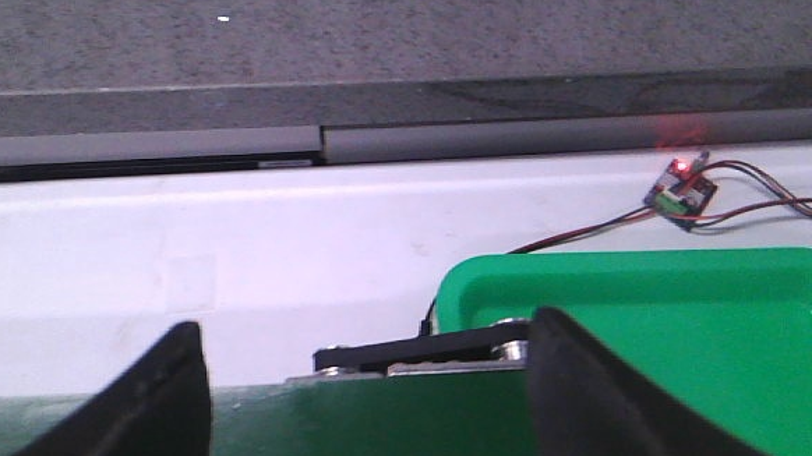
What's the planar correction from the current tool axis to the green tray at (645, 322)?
Right 17.1 cm; down 15.9 cm.
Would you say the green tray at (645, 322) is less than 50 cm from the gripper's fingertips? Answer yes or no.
Yes.
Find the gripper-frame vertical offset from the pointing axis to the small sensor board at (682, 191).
Down 10.2 cm.
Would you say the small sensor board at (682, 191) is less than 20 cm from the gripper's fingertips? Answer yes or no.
No.
